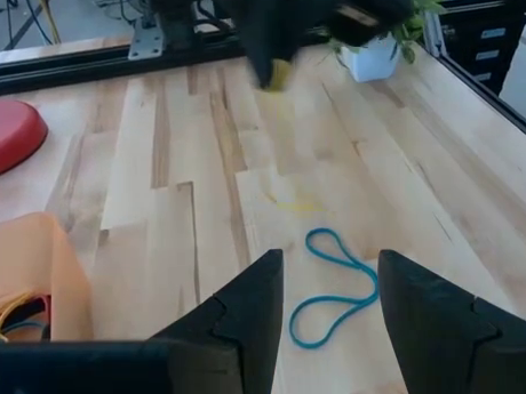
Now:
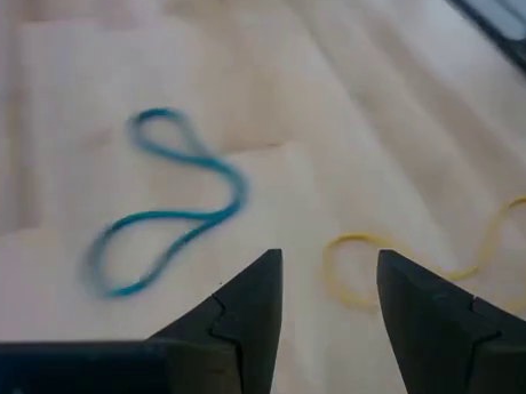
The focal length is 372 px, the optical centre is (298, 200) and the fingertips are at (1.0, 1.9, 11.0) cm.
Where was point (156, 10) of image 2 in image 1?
[312, 157]
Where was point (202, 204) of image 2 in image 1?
[354, 292]
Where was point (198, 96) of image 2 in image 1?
[346, 218]
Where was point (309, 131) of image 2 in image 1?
[423, 244]
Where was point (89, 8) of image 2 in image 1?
[273, 158]
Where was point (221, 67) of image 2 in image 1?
[359, 197]
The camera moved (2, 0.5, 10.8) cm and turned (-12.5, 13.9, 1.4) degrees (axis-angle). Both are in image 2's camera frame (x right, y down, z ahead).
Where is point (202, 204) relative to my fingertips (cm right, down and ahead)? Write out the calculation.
Match in image 1: (354, 292)
Lens distortion: small
With the camera's turn undone = (354, 292) rotated by (12.5, -13.9, -1.4) degrees = (264, 208)
Shift in x = 264 − 202 = 62 px
Pixels from centre = 264 − 298 = -34 px
Depth = (focal length × move right − pixels from centre × move ahead) ÷ shift = (372 × 2 − (-34) × 10.8) ÷ 62 = (744 − (-367.2)) ÷ 62 = 1111.2 ÷ 62 = 17.9 cm
Right of the camera = (x − centre x) × depth ÷ focal length = (202 − 298) × 17.9 ÷ 372 = -4.6 cm
Down from the camera = (y − centre y) × depth ÷ focal length = (204 − 200) × 17.9 ÷ 372 = 0.2 cm
Offset = (right, down, depth) − fingertips = (-4.6, 0.2, 17.9) − (1.0, 1.9, 11.0) = (-5.6, -1.7, 6.9) cm
If I closed now, would that point be between the fingertips? no
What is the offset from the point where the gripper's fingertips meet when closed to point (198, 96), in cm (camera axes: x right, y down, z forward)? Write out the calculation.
Match in image 1: (346, 218)
Lens distortion: small
With the camera's turn undone = (346, 218) rotated by (12.5, -13.9, -1.4) degrees = (254, 136)
Shift in x = 254 − 198 = 56 px
Pixels from centre = 254 − 298 = -44 px
Depth = (focal length × move right − pixels from centre × move ahead) ÷ shift = (372 × 2 − (-44) × 10.8) ÷ 56 = (744 − (-475.2)) ÷ 56 = 1219.2 ÷ 56 = 21.8 cm
Right of the camera = (x − centre x) × depth ÷ focal length = (198 − 298) × 21.8 ÷ 372 = -5.9 cm
Down from the camera = (y − centre y) × depth ÷ focal length = (96 − 200) × 21.8 ÷ 372 = -6.1 cm
Offset = (right, down, depth) − fingertips = (-5.9, -6.1, 21.8) − (1.0, 1.9, 11.0) = (-6.9, -8.0, 10.8) cm
If I closed now, would that point be between the fingertips? no
